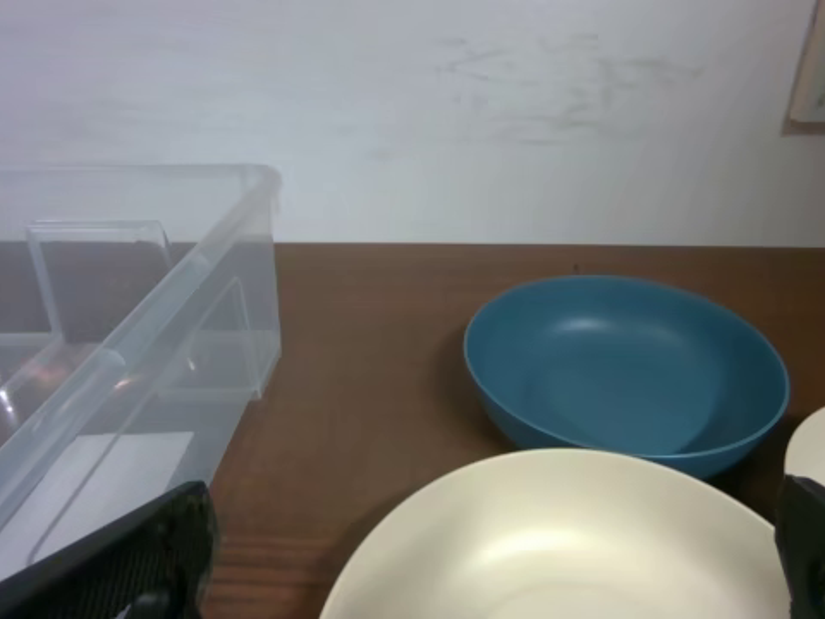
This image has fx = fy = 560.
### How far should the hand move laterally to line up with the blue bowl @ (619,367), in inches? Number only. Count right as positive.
3.9

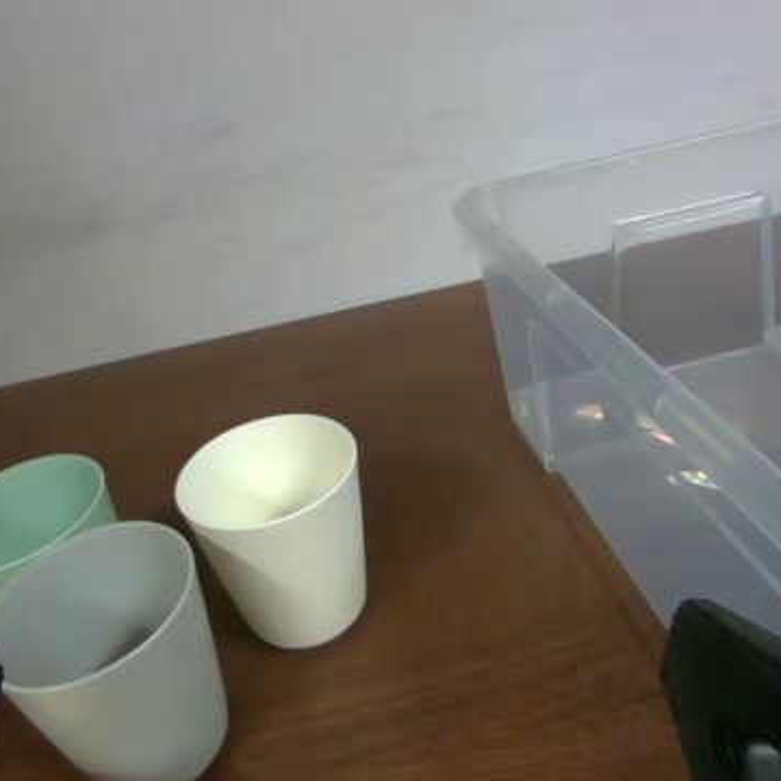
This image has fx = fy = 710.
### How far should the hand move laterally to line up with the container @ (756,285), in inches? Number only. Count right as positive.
9.8

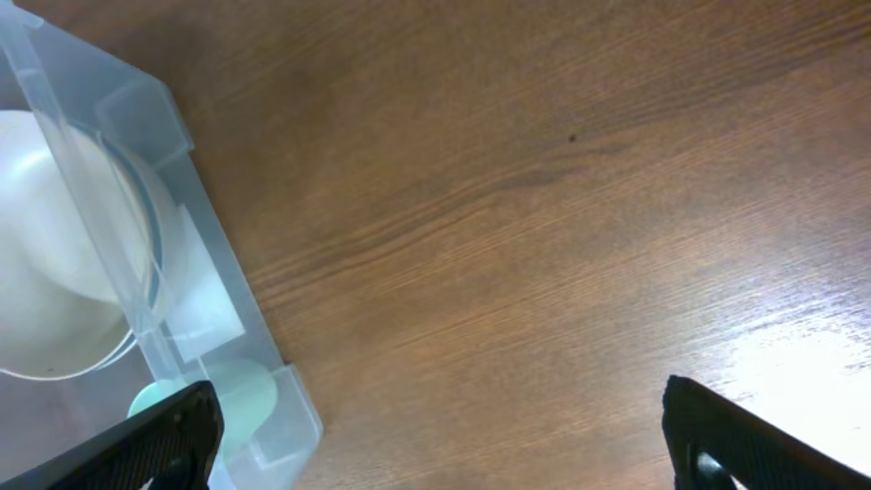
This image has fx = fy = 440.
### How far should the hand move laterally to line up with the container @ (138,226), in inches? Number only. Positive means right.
-7.7

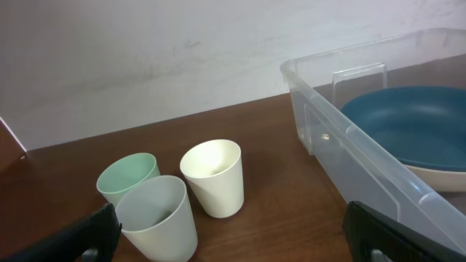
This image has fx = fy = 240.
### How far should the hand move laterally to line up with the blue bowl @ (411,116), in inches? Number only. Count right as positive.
11.3

